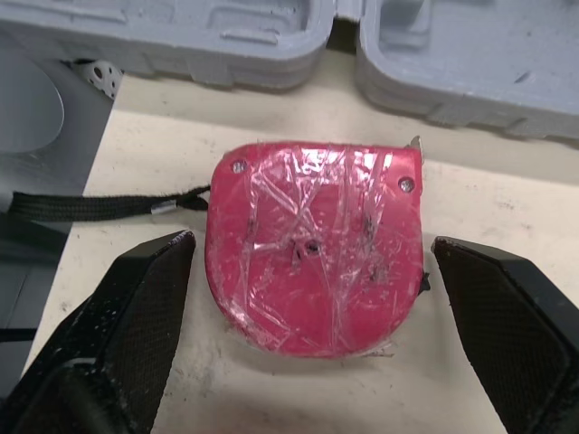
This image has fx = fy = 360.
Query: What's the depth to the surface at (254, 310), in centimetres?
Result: 8.3 centimetres or so.
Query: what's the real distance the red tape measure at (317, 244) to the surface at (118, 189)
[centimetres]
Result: Roughly 6.2 centimetres in a straight line.
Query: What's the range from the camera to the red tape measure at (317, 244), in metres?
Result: Somewhere near 0.084 metres.
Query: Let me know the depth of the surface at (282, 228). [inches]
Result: Depth: 3.3 inches.
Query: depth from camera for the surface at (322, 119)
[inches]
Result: It's about 4.3 inches away.
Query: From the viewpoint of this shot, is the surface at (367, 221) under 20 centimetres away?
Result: yes
